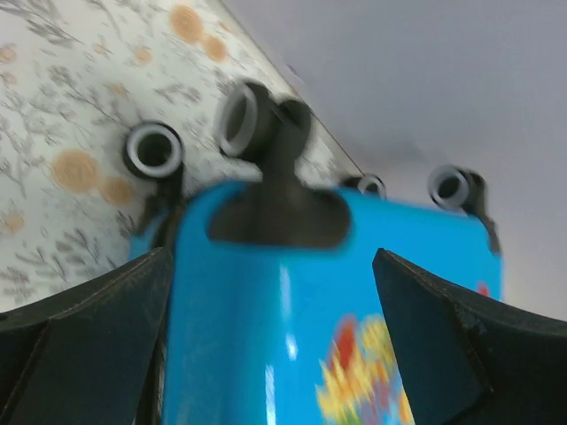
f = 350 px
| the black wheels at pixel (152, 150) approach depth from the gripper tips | 17.2 cm |
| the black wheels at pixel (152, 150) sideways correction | left 11.6 cm |
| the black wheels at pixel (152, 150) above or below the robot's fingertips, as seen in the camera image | above |
